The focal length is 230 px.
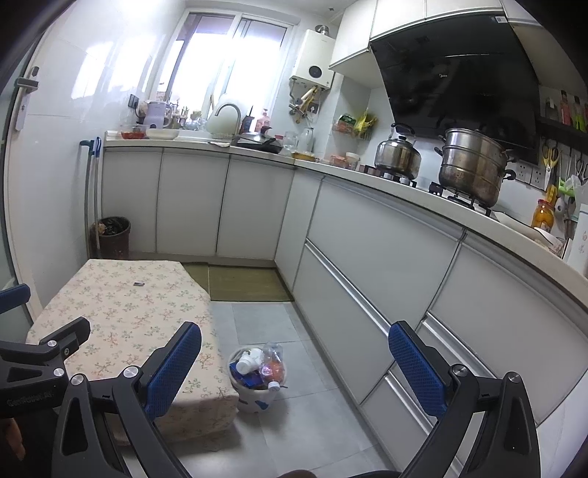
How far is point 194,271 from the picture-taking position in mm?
1317

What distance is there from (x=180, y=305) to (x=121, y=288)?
24.9 cm

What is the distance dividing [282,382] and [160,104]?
1702 millimetres

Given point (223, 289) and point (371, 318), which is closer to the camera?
point (371, 318)

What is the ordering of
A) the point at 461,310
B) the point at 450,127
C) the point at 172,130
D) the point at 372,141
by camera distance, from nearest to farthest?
the point at 461,310 < the point at 450,127 < the point at 172,130 < the point at 372,141

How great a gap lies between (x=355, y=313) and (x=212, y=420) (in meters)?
0.548

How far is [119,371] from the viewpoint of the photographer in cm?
36.7

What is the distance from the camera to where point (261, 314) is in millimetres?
1124

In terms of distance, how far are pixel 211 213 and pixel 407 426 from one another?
4.426 ft

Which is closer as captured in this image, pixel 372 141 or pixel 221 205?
pixel 221 205

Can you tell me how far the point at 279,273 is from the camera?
1.555 meters

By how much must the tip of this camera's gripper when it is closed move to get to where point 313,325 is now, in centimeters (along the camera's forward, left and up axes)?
(85.7, -8.2, -26.2)

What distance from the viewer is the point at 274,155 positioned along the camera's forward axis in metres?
1.208

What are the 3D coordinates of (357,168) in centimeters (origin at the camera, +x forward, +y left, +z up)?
(151.1, -45.4, 65.0)

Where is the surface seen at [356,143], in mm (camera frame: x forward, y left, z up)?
(1559, -476, 892)

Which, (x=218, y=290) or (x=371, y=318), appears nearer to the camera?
(x=371, y=318)

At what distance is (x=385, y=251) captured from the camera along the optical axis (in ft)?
2.029

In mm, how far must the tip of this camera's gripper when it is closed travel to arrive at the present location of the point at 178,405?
454

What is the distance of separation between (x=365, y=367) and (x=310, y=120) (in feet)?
5.919

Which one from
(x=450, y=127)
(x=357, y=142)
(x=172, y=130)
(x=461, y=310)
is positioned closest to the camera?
(x=461, y=310)

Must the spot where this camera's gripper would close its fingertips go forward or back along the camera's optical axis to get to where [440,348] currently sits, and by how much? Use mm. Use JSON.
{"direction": "forward", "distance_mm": 287}

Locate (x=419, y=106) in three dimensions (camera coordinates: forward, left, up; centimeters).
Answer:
(87.0, -66.1, 81.3)

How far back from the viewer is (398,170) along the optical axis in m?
0.885

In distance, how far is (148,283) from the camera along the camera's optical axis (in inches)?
27.55

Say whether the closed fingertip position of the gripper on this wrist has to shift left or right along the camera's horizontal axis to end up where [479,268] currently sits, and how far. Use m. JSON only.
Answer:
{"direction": "right", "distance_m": 0.377}

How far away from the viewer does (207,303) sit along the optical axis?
71.7cm

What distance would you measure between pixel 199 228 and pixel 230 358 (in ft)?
2.911
